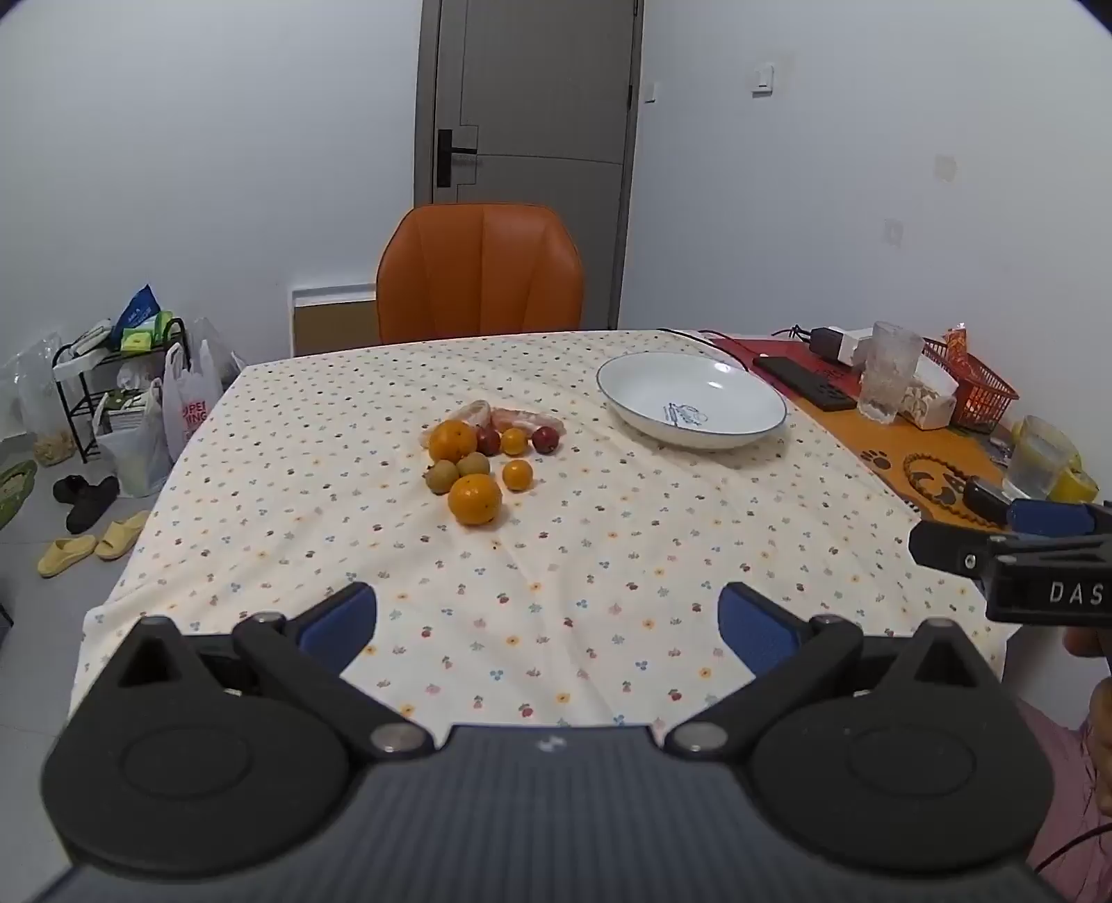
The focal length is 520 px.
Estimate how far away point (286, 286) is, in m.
1.787
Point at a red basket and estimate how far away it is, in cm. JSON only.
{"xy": [986, 396], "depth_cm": 58.0}
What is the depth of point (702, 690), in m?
0.271
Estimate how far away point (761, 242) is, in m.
1.281
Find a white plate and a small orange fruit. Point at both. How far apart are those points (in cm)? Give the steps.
White plate: pixel (685, 399), depth: about 58.2 cm
Small orange fruit: pixel (472, 496), depth: about 37.4 cm
Offset across the image: about 23.5 cm
Depth offset = 58.2 - 37.4 = 20.8 cm
Distance = sqrt(offset across the image^2 + depth offset^2) = sqrt(23.5^2 + 20.8^2) = 31.4 cm
